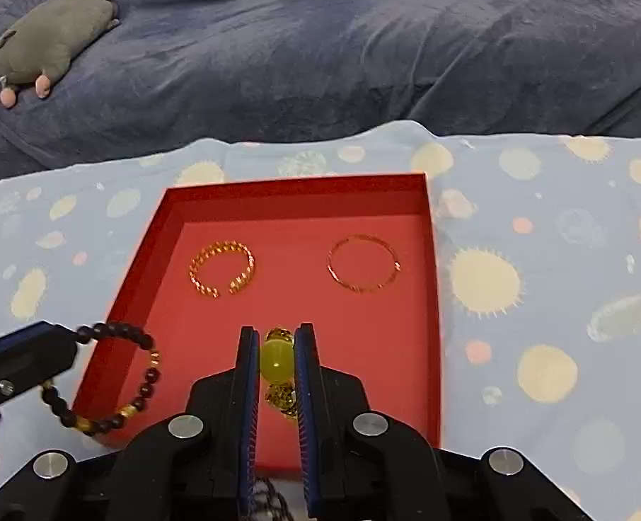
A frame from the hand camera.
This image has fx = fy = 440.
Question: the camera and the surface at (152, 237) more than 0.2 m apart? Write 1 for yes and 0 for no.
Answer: 1

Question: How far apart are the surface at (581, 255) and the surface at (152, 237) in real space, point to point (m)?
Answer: roughly 0.379 m

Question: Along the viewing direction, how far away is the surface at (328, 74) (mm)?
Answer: roughly 806 mm

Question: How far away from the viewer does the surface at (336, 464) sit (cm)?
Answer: roughly 7.5 cm

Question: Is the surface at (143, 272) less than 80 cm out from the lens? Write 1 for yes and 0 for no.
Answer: 1

